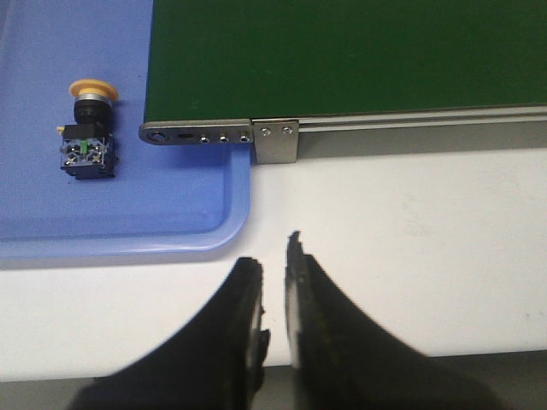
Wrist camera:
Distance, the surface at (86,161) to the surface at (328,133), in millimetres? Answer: The segment joining the surface at (86,161) and the surface at (328,133) has a length of 192 mm.
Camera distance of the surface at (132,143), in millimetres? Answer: The distance from the camera to the surface at (132,143) comes out to 366 mm.
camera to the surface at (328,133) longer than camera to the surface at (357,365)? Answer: Yes
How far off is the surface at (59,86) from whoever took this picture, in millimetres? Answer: The scene depth at the surface at (59,86) is 388 mm.
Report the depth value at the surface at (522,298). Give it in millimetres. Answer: In this image, the depth of the surface at (522,298) is roughly 317 mm.
